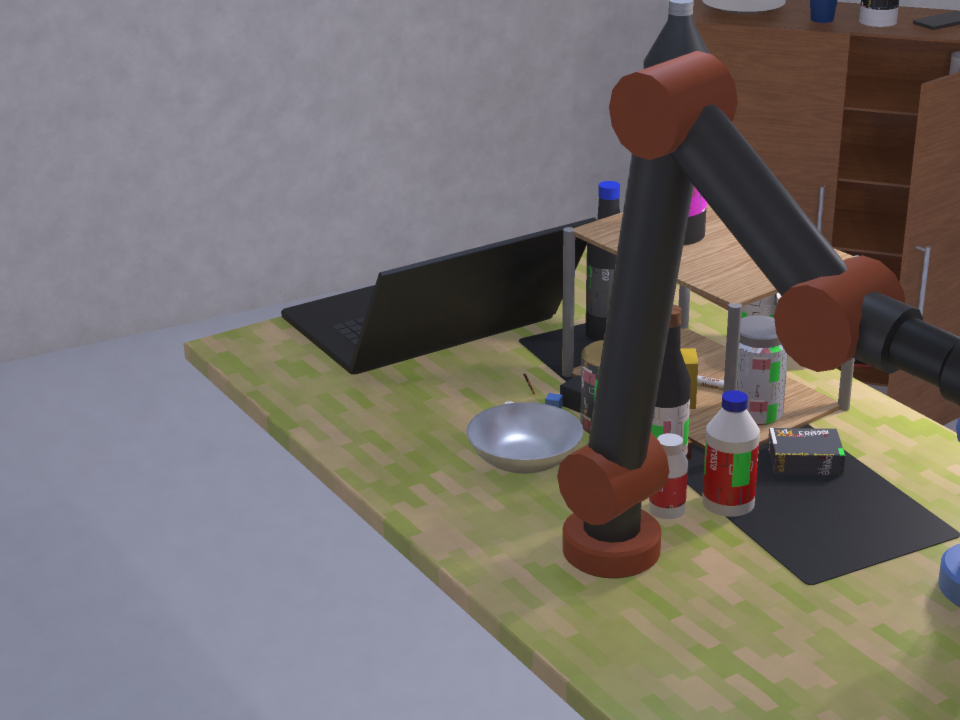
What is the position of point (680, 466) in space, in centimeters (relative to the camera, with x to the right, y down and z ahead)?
(23.5, 12.5, 195.2)

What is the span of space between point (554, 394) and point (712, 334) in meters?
0.323

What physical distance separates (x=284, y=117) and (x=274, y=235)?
340 mm

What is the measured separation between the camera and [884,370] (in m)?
1.537

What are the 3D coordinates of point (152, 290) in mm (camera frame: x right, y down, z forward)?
(-894, -190, 4545)

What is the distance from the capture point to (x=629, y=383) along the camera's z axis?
5.793 feet

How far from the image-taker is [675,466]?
1.950m

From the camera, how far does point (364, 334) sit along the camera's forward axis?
224.8 cm

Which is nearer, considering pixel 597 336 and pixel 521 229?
pixel 597 336

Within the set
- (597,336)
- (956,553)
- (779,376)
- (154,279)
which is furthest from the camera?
(154,279)

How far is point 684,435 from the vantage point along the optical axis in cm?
201.1

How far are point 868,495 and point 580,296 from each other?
667 millimetres

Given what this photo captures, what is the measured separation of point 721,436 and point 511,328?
0.568m

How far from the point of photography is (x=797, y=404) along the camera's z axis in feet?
7.257

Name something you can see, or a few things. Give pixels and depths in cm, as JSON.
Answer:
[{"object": "jar", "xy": [762, 369], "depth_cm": 211.8}, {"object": "bottle", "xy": [731, 458], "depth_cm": 194.4}]

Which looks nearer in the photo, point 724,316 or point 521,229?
point 724,316

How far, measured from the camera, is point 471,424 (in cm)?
210.7

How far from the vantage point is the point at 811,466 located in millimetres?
2057
